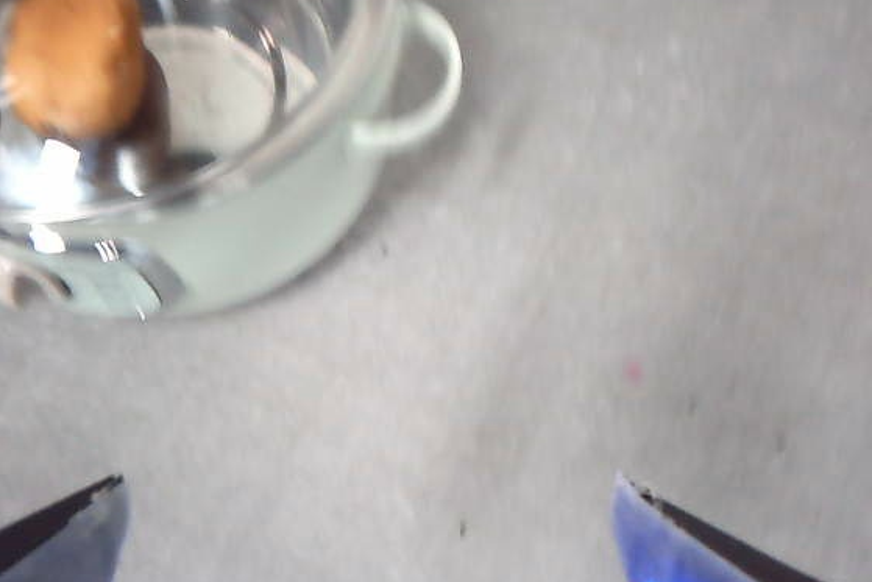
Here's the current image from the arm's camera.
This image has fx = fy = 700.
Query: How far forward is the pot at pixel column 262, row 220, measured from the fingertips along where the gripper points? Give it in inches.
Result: around 7.6 in
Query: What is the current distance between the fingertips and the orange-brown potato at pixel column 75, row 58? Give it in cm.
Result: around 28.5 cm
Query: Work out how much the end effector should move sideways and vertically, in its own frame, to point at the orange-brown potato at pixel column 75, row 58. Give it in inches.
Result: 5.5 in to the left; 3.3 in up
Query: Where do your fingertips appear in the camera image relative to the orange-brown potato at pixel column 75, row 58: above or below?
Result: below
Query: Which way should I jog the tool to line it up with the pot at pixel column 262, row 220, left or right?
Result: left
